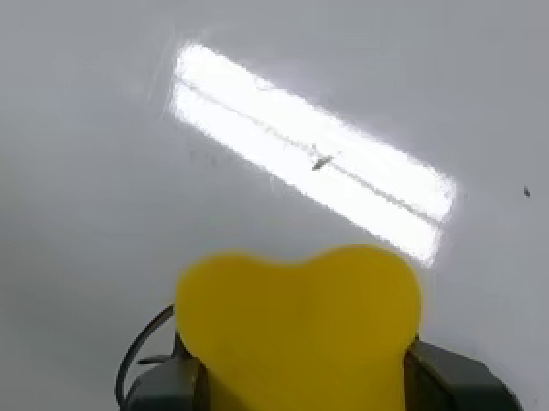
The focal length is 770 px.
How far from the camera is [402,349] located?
3.83 inches

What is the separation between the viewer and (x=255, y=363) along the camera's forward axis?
3.71 inches

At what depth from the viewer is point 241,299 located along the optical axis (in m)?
0.098

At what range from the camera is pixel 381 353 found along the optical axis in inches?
3.79

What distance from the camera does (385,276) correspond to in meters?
0.101
